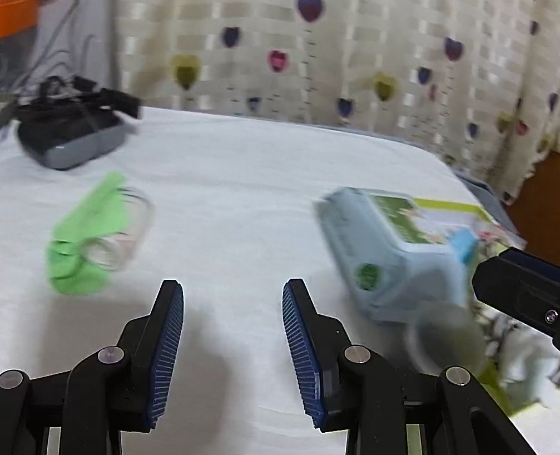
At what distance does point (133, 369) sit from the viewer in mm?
73

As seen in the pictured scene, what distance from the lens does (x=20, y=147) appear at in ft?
1.18

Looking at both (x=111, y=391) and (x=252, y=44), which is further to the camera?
(x=252, y=44)

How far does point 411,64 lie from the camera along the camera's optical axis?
70.5 cm

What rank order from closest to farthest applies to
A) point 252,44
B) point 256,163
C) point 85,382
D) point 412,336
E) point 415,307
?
point 85,382 → point 412,336 → point 415,307 → point 256,163 → point 252,44

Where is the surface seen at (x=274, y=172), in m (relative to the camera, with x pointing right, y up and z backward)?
(-0.007, 0.071, -0.438)

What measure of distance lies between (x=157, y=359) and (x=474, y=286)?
11.8cm

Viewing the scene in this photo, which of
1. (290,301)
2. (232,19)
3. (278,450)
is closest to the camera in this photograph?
(290,301)

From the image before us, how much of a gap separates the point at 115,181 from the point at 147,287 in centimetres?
9.8

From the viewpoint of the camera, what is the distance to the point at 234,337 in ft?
0.81

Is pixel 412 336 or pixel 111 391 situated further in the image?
pixel 412 336

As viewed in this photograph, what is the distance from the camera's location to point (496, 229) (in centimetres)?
39.0

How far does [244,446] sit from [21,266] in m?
0.23

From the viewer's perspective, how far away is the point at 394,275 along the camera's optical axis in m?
0.26

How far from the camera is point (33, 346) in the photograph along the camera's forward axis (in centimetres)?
18.9

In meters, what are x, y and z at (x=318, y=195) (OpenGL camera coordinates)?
(0.048, 0.039, -0.420)

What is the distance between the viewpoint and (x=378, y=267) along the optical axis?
10.98 inches

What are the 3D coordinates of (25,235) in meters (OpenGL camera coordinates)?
(-0.239, -0.012, -0.260)

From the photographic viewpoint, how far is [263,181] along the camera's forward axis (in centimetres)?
41.8

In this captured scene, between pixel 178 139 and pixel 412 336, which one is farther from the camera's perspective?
pixel 178 139

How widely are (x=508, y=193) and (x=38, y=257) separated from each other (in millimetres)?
1233

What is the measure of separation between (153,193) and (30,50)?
57.9 cm

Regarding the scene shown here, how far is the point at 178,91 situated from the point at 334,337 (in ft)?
2.08
